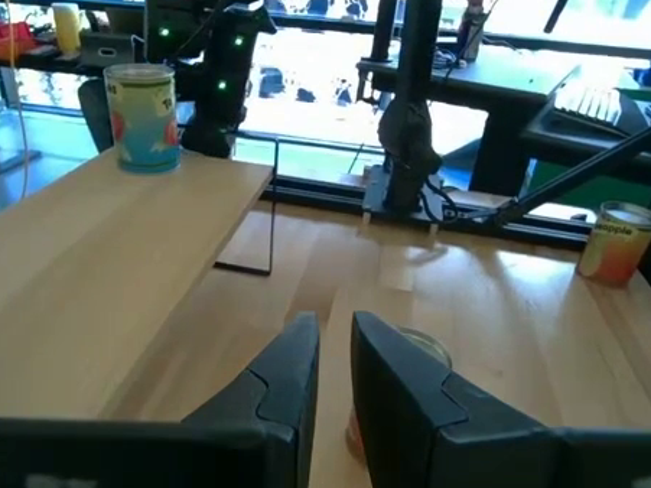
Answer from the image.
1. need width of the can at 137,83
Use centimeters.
6.3 centimeters
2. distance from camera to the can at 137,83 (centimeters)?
43.3 centimeters
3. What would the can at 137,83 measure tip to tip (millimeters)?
105 millimeters
